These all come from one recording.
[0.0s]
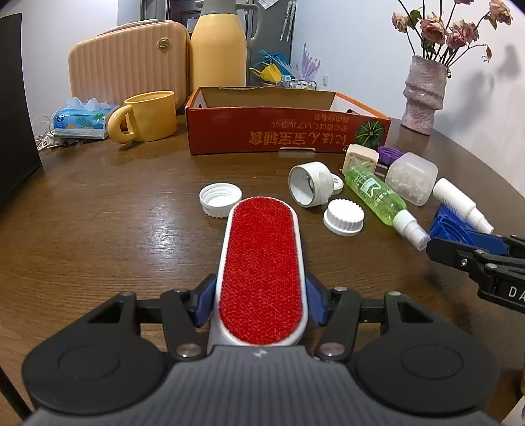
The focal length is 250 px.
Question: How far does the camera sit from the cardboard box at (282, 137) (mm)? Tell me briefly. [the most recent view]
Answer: That's 345 millimetres.

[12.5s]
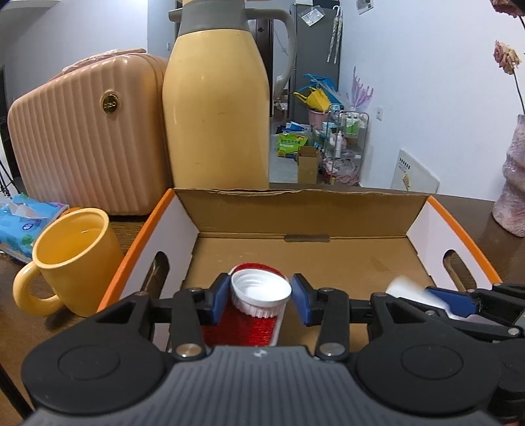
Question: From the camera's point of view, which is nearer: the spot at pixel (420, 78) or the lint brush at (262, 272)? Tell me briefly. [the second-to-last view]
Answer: Closer: the lint brush at (262, 272)

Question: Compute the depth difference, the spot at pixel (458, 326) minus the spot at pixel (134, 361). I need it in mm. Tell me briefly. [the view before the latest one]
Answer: Something like 90 millimetres.

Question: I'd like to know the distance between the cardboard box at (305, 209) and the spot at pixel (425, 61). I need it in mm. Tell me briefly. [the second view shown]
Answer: Roughly 1219 millimetres in a straight line.

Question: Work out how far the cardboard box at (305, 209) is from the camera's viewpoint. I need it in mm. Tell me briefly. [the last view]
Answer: 283 millimetres or so.

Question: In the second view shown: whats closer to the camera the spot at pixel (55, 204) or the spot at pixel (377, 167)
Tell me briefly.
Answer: The spot at pixel (55, 204), by the look of it.

